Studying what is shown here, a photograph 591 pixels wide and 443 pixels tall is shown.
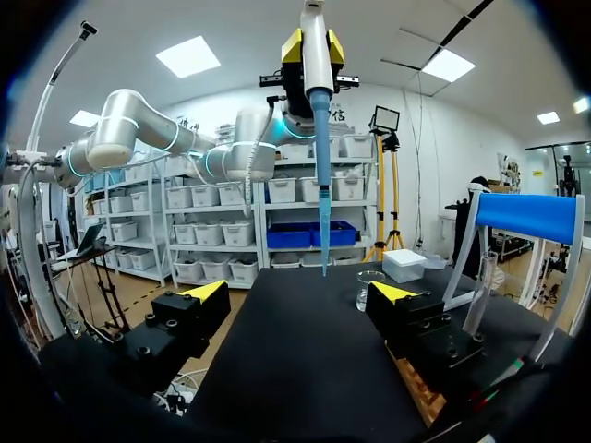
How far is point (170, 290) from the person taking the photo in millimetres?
1847

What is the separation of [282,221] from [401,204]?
1576mm

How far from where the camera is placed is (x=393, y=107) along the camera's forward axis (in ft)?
7.272

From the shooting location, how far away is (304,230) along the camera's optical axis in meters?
2.170

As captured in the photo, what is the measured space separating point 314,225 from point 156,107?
3.150 metres

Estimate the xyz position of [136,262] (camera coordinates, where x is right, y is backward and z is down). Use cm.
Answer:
(-233.7, -200.1, 67.7)

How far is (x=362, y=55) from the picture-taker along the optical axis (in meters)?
1.582

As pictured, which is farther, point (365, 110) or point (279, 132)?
point (365, 110)

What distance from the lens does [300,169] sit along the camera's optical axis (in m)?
2.222

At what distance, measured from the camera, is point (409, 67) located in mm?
1616

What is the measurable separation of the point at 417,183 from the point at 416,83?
58.97 inches

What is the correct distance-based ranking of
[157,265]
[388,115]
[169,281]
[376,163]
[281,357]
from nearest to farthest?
[281,357] < [388,115] < [376,163] < [157,265] < [169,281]

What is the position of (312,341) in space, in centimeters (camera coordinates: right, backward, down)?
(2.5, -30.6, 23.5)

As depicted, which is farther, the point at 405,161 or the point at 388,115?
the point at 405,161

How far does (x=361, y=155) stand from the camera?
5.875 ft

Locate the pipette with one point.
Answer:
(317,65)

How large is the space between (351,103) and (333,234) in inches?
69.65

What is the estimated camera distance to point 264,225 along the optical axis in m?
1.864
